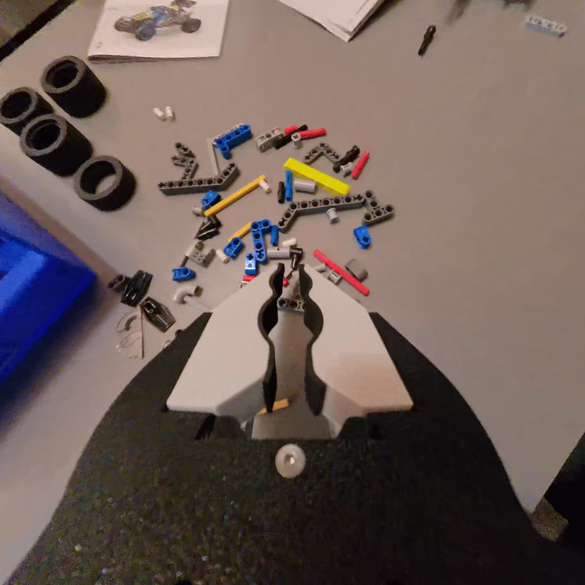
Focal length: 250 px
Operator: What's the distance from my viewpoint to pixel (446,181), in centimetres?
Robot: 18.2
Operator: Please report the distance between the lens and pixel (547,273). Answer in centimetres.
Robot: 16.1
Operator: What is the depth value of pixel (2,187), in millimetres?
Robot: 219
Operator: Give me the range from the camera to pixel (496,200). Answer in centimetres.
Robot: 17.5
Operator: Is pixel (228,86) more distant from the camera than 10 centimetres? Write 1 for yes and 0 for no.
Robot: 1
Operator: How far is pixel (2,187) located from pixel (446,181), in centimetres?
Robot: 37.5
